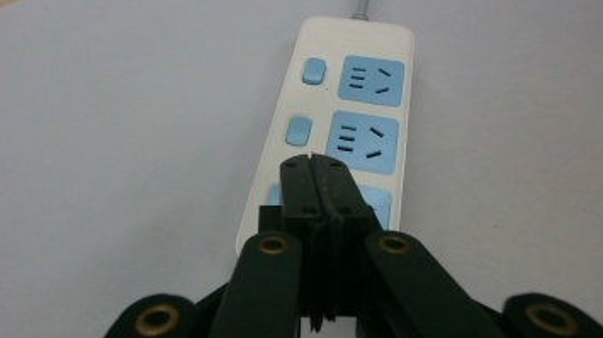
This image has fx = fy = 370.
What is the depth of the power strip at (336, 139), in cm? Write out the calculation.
Real size ≈ 7.1 cm
Endpoints: (269, 133), (404, 145)
Size in the image = √((404 − 269)² + (145 − 133)²) = 136 px
Distance from the camera = focal length × real size / size in the image = 370 × 7.1 / 136 = 19.3 cm
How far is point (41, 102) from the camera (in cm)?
25.7
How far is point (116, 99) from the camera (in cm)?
25.5
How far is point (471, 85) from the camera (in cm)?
24.3
